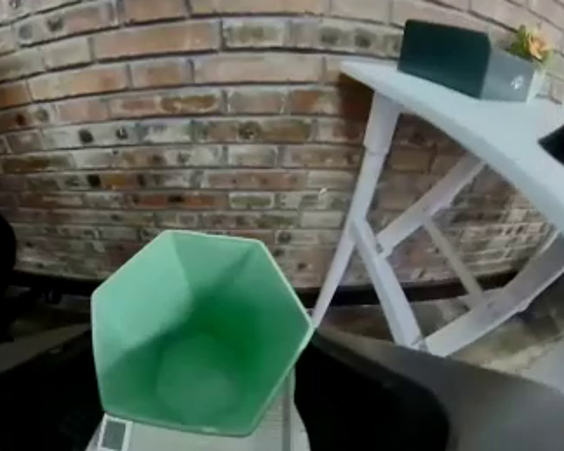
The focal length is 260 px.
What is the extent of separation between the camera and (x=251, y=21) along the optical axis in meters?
0.376

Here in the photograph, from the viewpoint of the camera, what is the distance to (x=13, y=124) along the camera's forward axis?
37.4 centimetres

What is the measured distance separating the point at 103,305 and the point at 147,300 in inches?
0.76

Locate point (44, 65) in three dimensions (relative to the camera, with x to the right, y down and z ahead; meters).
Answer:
(-0.448, -0.319, 0.323)

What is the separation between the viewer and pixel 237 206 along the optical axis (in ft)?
2.053

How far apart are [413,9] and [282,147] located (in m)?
0.370

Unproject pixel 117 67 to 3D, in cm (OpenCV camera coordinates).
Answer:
(-28.9, -29.6, 37.0)

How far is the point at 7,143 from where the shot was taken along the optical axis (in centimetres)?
39.7

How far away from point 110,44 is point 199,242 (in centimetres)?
49.2

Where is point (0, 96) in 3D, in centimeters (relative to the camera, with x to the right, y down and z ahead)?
(-60.1, -28.4, 32.5)

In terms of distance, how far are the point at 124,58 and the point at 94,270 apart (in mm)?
680

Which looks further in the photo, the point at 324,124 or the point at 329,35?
the point at 324,124

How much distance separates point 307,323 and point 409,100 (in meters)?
0.281

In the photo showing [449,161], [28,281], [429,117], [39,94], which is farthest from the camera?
[28,281]

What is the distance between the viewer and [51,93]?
14.24 inches

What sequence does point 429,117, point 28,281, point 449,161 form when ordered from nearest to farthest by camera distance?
1. point 429,117
2. point 449,161
3. point 28,281

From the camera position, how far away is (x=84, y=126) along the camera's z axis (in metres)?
0.425

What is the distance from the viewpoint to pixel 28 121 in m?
0.382

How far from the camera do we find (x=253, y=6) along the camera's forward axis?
35.9cm

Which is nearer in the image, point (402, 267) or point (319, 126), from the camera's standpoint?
point (319, 126)

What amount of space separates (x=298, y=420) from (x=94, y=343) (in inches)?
14.49

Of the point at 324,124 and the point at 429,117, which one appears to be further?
the point at 324,124

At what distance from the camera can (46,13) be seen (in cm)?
26.4
